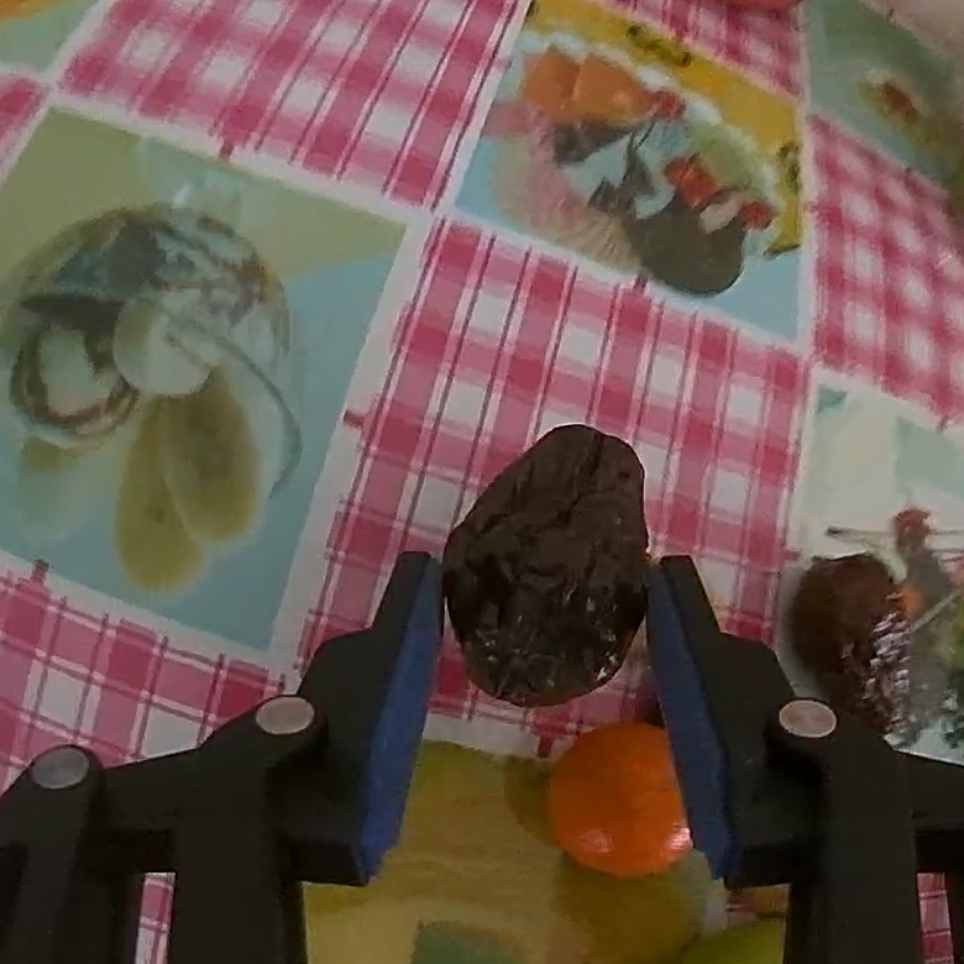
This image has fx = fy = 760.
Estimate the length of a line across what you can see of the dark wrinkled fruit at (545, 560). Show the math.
Physical size ≈ 4.7 cm
Endpoints: (537, 441), (556, 706)
Size in pixels = √((556 - 537)² + (706 - 441)²) = 266 px
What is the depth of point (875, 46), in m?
0.33
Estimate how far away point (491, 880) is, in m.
0.15
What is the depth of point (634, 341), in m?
0.21
